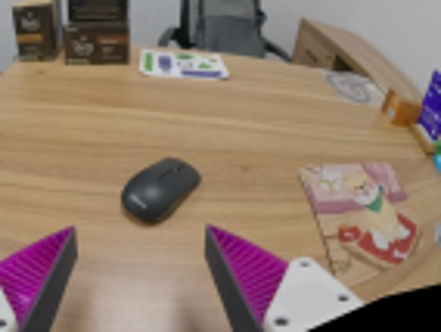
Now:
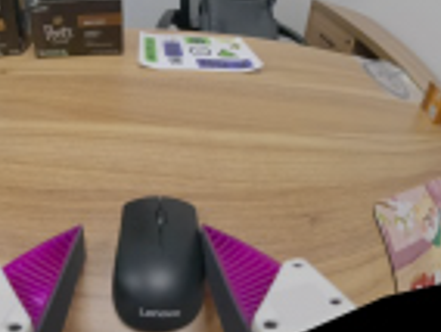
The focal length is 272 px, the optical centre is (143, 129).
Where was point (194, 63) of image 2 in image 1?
[179, 73]
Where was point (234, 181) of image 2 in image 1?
[193, 143]
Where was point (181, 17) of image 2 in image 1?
[180, 34]
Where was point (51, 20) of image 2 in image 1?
[78, 37]
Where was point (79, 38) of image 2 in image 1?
[97, 52]
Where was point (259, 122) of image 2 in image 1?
[217, 112]
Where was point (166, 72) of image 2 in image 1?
[158, 78]
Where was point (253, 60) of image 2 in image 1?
[223, 71]
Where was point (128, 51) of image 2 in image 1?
[133, 62]
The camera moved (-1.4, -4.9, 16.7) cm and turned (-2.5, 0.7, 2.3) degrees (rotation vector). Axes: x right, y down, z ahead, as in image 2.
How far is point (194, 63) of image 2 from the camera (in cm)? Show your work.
In image 1: (179, 73)
Lens distortion: small
With the camera's turn undone = (179, 73) rotated by (2.5, -0.7, -2.3) degrees = (173, 59)
Parallax in x = 173 − 194 = -21 px
Pixels from centre = 173 − 143 = 30 px
Depth = (focal length × move right − pixels from centre × move ahead) / parallax = (272 × (-1.4) − 30 × 16.7) / (-21) = (-380.8 − 501) / (-21) = -881.8 / (-21) = 42.0 cm
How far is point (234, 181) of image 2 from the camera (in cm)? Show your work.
In image 1: (193, 143)
Lens distortion: too large to triangulate
Depth by eye ≈ 24.1 cm
